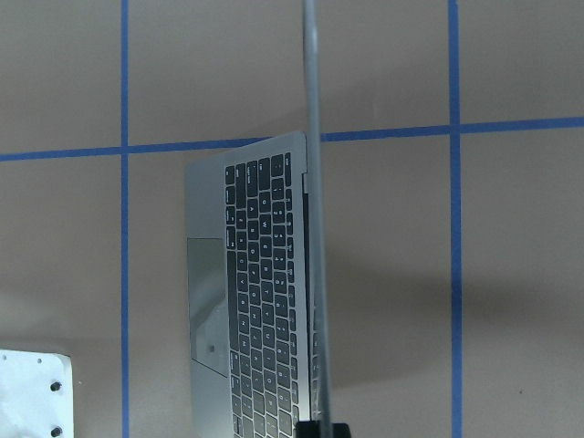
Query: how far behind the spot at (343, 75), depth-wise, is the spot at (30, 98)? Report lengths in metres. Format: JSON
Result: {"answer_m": 0.122}
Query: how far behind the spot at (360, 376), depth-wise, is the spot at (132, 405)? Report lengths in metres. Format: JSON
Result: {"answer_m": 0.078}
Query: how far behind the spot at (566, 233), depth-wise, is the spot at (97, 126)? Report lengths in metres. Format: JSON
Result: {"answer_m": 0.155}
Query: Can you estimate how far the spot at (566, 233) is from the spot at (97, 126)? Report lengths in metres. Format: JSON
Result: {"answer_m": 0.571}
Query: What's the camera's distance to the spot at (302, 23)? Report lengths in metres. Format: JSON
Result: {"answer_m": 0.491}
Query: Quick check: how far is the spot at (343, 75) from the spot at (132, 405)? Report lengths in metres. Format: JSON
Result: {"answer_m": 0.484}
